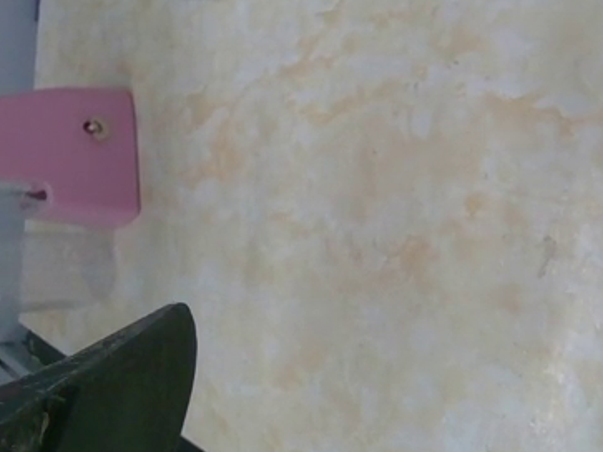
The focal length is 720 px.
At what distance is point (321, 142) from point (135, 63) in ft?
0.818

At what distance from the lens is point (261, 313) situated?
0.480m

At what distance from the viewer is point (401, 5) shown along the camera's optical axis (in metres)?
0.382

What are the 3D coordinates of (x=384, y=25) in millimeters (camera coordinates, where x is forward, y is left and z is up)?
(392, -46, 110)

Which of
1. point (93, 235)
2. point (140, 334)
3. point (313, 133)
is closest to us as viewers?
point (140, 334)

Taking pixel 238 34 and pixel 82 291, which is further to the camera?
pixel 82 291

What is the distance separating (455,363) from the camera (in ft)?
1.156

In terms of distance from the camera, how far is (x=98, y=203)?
594 millimetres

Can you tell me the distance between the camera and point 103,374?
11.0 centimetres

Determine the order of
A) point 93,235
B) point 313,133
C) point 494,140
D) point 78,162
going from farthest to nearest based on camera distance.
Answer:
point 93,235, point 78,162, point 313,133, point 494,140

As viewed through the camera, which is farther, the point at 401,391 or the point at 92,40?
the point at 92,40

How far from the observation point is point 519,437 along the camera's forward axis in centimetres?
32.3

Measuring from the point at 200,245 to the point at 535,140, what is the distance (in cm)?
29.0

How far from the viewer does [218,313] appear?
520 mm

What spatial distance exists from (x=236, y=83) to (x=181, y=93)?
2.78 inches

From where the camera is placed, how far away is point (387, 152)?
15.33 inches

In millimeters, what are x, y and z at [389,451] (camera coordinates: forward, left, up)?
(389, -49, -122)

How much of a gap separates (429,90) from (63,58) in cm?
47.1

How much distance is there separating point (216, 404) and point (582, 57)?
1.148ft

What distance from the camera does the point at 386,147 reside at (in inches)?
15.38

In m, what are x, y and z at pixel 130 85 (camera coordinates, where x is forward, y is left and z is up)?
(0.624, 0.137, 0.116)

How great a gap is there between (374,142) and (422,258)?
0.072 metres

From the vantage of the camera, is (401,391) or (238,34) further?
(238,34)
